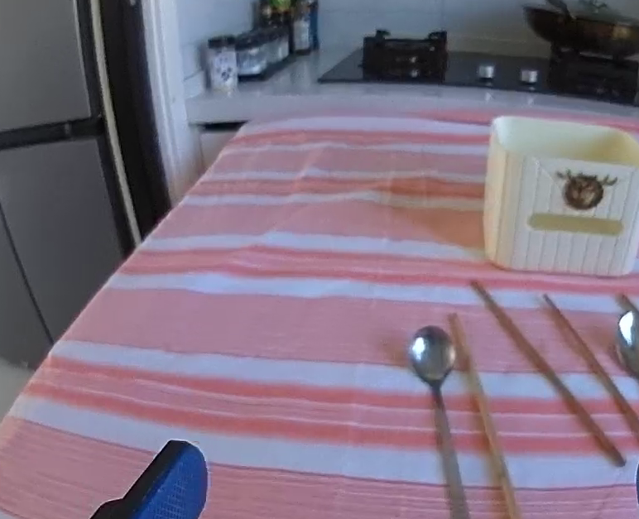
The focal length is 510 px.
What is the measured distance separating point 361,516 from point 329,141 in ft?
2.134

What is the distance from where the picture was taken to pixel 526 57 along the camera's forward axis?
1208 mm

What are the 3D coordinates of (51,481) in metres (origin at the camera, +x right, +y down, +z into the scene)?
(-0.204, 0.152, 0.312)

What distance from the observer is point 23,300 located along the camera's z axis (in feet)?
4.371

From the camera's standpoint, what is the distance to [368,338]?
0.419 metres

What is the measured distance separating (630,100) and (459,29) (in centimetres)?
57.8

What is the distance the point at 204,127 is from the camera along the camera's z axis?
39.35 inches

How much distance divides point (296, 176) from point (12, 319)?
121.0cm

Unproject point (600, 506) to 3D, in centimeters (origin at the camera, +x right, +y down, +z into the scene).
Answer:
(16.9, 15.4, 25.4)

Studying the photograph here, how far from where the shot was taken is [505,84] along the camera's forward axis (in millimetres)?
922

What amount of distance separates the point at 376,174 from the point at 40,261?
98.8 cm

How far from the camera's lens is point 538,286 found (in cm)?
45.6

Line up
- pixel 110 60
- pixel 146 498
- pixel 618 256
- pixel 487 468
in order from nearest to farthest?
1. pixel 146 498
2. pixel 487 468
3. pixel 618 256
4. pixel 110 60

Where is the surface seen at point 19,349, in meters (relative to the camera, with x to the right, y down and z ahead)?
(-1.020, 0.269, 1.482)

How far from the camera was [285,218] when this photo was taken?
0.605m

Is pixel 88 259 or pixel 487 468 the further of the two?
pixel 88 259

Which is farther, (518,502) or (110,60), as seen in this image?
(110,60)

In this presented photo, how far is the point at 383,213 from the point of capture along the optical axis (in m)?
0.599

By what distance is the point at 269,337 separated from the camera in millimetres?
432

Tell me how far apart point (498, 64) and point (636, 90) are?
327 mm

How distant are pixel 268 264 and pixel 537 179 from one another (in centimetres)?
27.7

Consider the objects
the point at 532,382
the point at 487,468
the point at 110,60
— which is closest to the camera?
the point at 487,468

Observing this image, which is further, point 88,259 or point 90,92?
point 88,259
